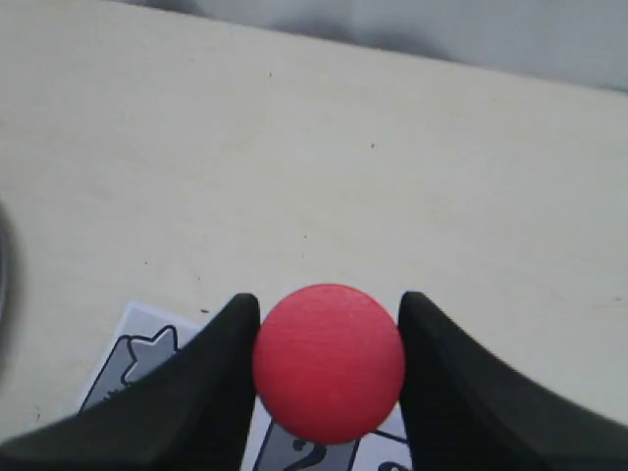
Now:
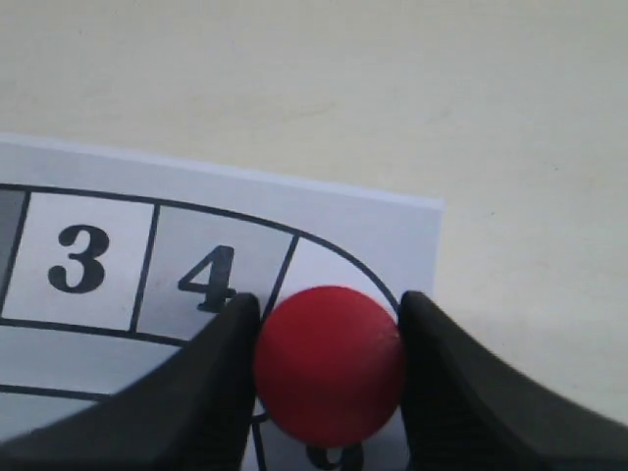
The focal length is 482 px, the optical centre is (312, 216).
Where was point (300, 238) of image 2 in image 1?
out of view
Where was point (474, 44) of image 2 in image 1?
out of view
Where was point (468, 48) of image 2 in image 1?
out of view
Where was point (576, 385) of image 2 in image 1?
out of view
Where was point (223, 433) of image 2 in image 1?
on the gripper
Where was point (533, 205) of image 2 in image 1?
out of view
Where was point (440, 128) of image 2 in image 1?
out of view
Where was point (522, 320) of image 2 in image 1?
out of view
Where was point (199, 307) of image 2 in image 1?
out of view
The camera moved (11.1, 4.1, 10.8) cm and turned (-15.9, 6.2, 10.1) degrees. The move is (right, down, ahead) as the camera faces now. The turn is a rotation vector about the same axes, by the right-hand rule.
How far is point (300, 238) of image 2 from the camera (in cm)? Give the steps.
Same point in image 1: out of view, so can't triangulate
Depth ≈ 17.2 cm
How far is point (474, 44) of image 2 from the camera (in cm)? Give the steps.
Same point in image 1: out of view, so can't triangulate
Depth ≈ 19.2 cm
